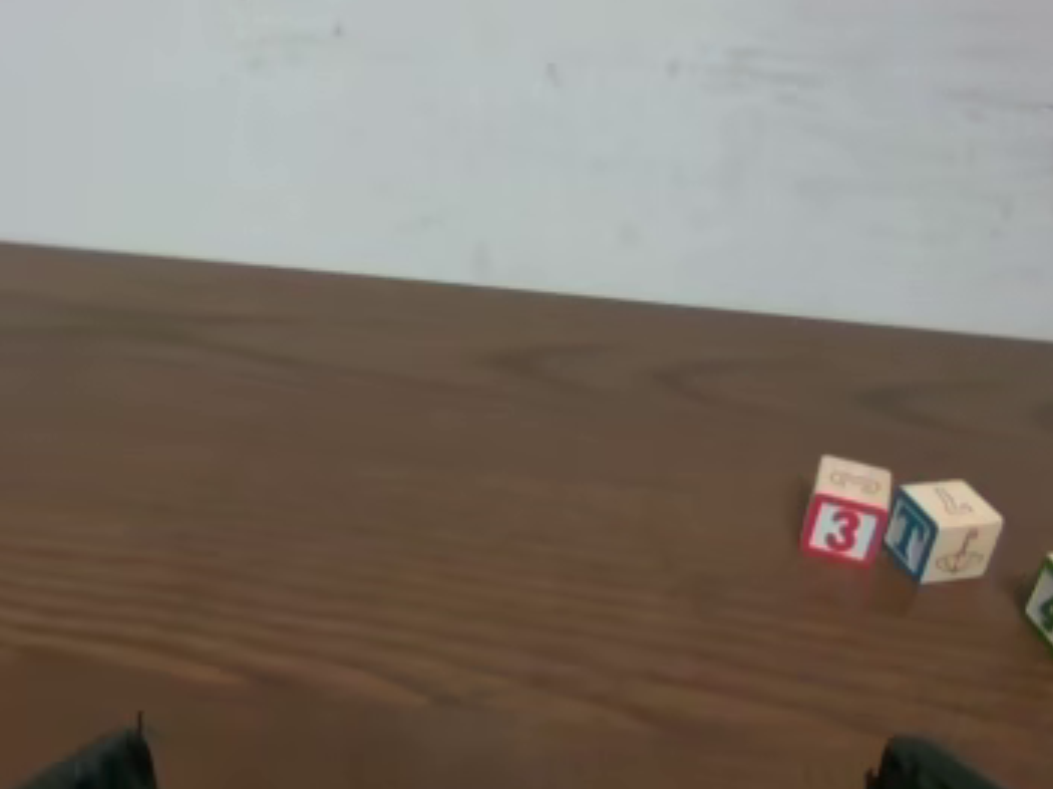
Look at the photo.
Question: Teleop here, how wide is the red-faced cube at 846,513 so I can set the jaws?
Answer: 3 cm

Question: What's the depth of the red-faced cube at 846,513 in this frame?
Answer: 39 cm

